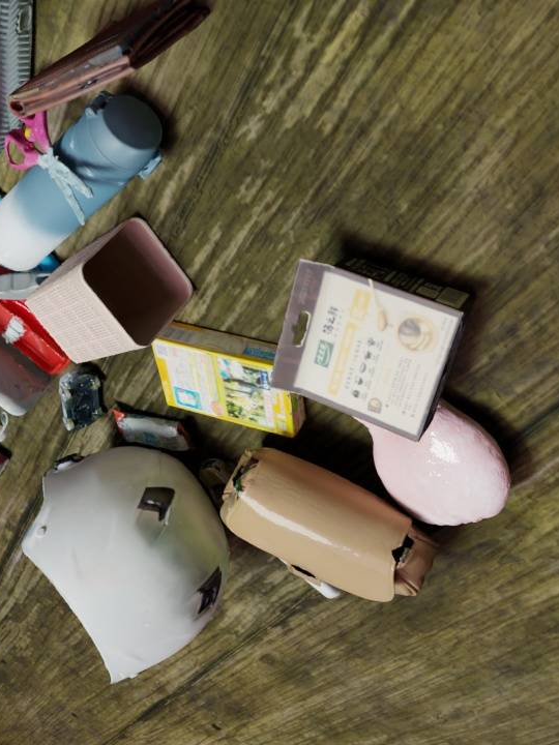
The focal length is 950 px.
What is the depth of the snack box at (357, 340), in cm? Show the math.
Edge pixels: (284, 316), (448, 368)
Physical size ≈ 13.1 cm
Apparent size = √((448 − 284)² + (368 − 316)²) = 172 px
Depth = focal length × physical size ÷ apparent size = 950 × 13.1 ÷ 172 = 72.4 cm
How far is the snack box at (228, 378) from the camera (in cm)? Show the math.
Edge pixels: (155, 363), (303, 399)
Physical size ≈ 14.0 cm
Apparent size = √((303 − 155)² + (399 − 363)²) = 152 px
Depth = focal length × physical size ÷ apparent size = 950 × 14.0 ÷ 152 = 87.5 cm
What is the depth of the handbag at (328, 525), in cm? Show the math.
Edge pixels: (231, 471), (422, 586)
Physical size ≈ 20.4 cm
Apparent size = √((422 − 231)² + (586 − 471)²) = 223 px
Depth = focal length × physical size ÷ apparent size = 950 × 20.4 ÷ 223 = 86.9 cm
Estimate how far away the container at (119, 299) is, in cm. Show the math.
Edge pixels: (56, 343), (172, 256)
Physical size ≈ 12.9 cm
Apparent size = √((172 − 56)² + (343 − 256)²) = 145 px
Depth = focal length × physical size ÷ apparent size = 950 × 12.9 ÷ 145 = 84.5 cm
